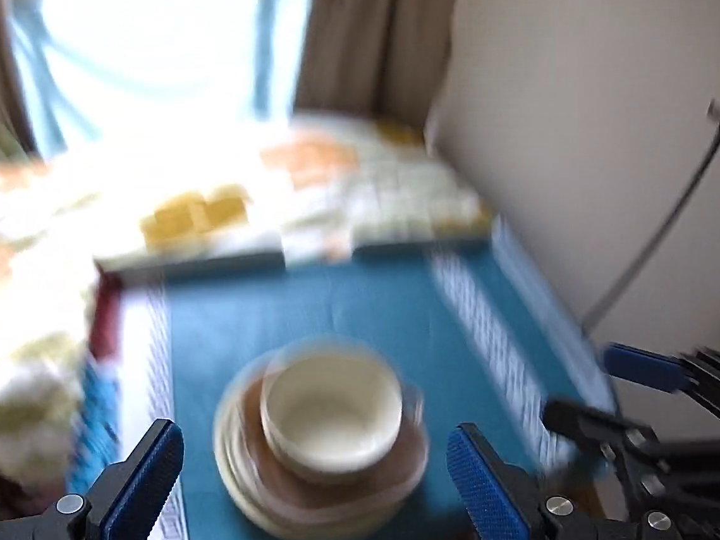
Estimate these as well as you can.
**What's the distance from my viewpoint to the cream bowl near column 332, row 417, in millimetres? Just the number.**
343

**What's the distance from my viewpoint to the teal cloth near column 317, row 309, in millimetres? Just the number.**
516

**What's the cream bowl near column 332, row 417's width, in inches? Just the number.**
4.7

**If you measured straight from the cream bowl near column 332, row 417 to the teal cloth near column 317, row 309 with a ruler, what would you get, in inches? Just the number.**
8.0

